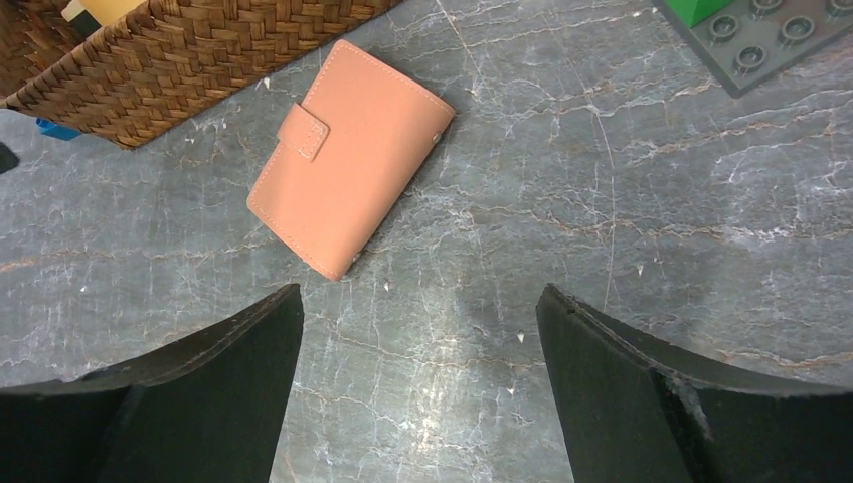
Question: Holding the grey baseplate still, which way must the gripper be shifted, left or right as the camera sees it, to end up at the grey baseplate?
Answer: right

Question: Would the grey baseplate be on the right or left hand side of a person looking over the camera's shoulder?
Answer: right

